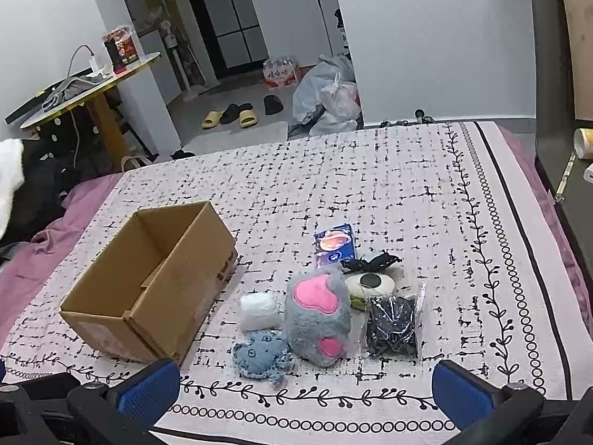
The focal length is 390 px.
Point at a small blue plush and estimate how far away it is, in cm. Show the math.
Pixel: (262, 358)
Opposite edges: (233, 357), (290, 357)
Apparent span = 290 - 233 = 57 px
Real span ~ 6.4 cm
Distance from the camera = focal length * real span / apparent span = 390 * 6.4 / 57 = 43.8 cm
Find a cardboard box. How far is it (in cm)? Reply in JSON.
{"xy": [142, 301], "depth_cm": 39.0}
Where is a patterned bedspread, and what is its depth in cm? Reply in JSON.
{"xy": [440, 196], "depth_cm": 58.5}
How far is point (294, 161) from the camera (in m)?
0.78
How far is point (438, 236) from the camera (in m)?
0.52
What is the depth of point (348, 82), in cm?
176.8
